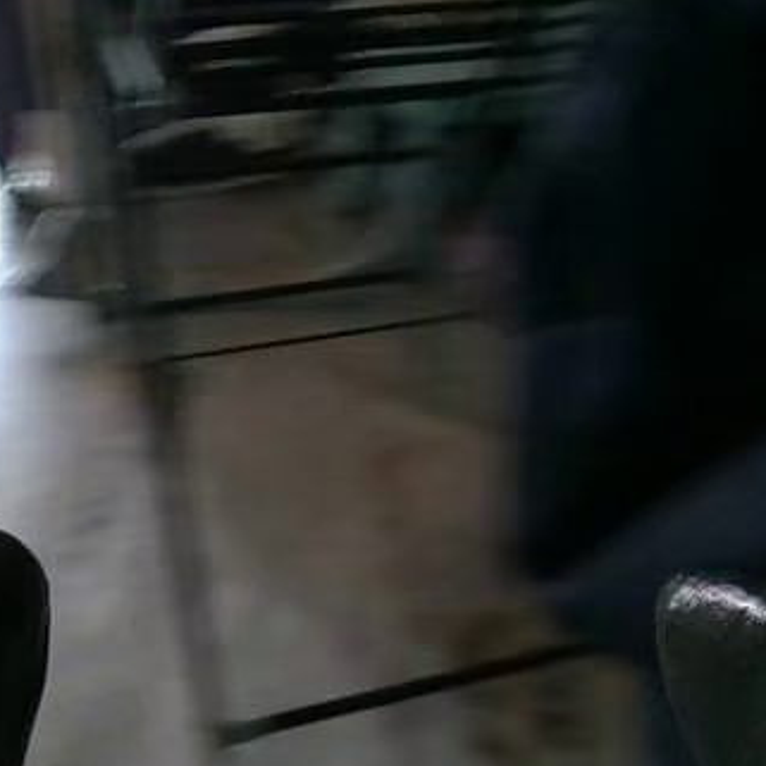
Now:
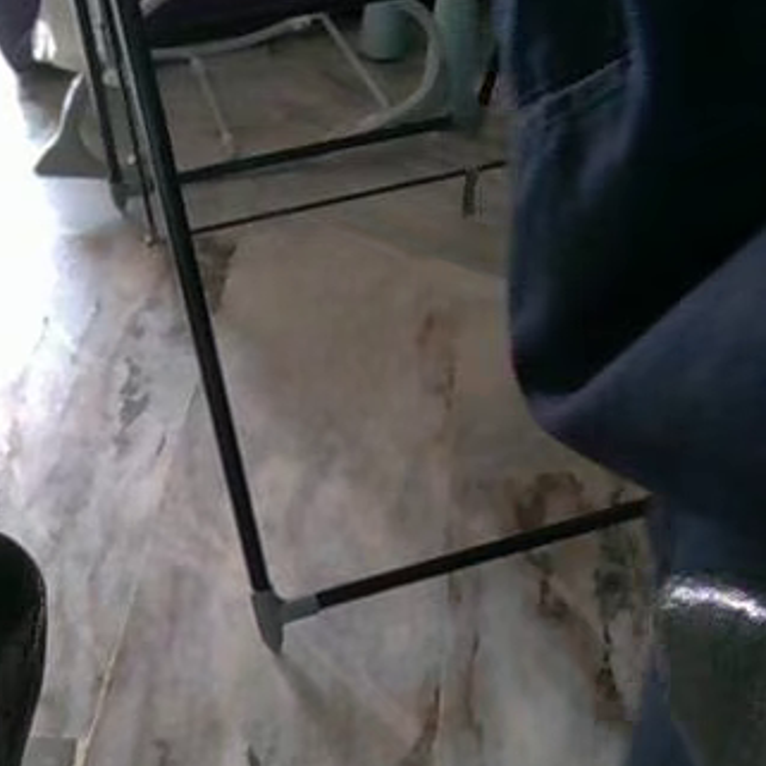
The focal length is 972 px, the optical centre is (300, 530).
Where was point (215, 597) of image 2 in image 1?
[158, 720]
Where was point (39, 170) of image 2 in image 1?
[21, 289]
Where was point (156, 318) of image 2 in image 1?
[120, 440]
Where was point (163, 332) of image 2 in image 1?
[126, 454]
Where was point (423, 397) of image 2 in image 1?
[372, 531]
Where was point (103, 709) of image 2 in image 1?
out of view
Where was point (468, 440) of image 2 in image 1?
[414, 575]
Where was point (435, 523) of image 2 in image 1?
[380, 655]
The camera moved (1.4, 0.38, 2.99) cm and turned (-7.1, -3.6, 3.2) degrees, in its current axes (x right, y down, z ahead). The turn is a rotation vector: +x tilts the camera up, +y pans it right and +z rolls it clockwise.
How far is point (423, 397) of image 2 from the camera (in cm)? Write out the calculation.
In image 1: (372, 531)
Lens distortion: small
Without the rotation = (372, 531) rotated by (7.1, 3.6, -3.2) degrees = (431, 404)
Shift in x = 431 - 423 = 8 px, too small to triangulate
Depth ~ 111.4 cm
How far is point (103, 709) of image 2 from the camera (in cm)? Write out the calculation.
In image 1: out of view, so can't triangulate
Depth ~ 88.4 cm
